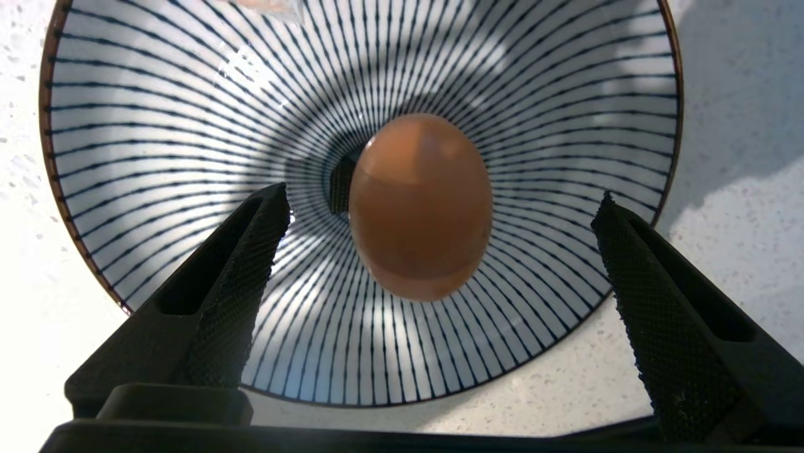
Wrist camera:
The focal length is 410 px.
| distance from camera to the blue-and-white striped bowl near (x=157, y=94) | 0.12 metres |
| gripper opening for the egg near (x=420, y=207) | 0.04 metres |
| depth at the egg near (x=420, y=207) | 0.11 metres |
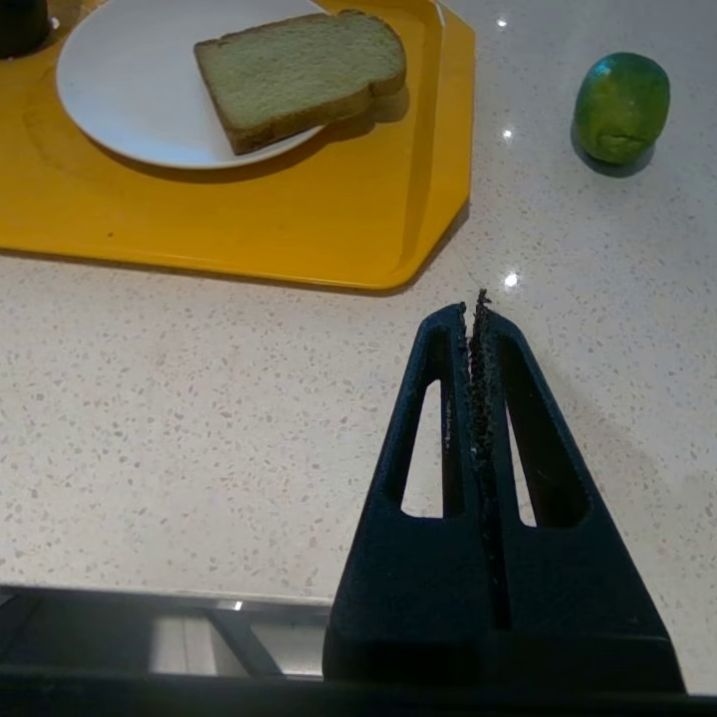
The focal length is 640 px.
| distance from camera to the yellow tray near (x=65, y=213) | 0.39 metres |
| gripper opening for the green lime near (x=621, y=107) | 0.06 metres |
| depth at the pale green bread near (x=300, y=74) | 0.42 metres |
